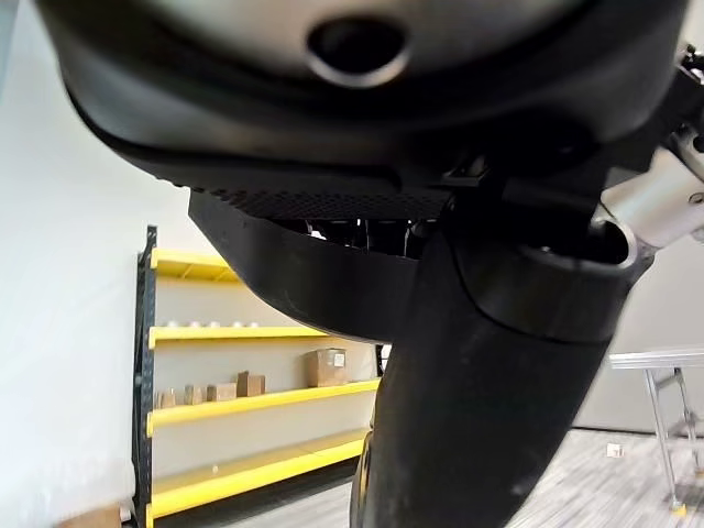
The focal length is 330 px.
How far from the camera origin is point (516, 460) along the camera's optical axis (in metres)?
0.07

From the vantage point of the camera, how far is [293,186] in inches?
2.87

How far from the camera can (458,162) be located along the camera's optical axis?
2.53 inches

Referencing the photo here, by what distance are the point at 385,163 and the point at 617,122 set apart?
4.1 cm

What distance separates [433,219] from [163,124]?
0.200ft

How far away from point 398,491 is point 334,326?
3.37 inches

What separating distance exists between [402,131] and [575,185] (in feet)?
0.12

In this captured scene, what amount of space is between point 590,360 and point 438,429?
0.117 feet

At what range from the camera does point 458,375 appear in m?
0.07

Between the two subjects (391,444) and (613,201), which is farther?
(613,201)

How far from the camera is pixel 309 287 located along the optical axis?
16.0 centimetres

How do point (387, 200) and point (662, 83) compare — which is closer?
point (662, 83)

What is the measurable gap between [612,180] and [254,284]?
0.15 metres

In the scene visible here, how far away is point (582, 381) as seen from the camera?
0.07m

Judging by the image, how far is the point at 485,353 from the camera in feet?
0.22

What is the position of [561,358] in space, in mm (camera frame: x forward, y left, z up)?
(68, -40, -16)

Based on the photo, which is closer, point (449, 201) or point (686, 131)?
point (449, 201)

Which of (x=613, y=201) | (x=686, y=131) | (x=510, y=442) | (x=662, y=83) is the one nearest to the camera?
(x=662, y=83)

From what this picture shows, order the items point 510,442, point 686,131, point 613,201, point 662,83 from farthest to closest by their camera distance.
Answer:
point 613,201 → point 686,131 → point 510,442 → point 662,83

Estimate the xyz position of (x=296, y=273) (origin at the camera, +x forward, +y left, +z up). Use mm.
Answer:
(160, 34, 2)

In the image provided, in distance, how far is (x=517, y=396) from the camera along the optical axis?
0.07m

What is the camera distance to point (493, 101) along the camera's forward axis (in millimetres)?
50

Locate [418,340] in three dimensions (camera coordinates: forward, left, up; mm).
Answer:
(77, -12, -15)
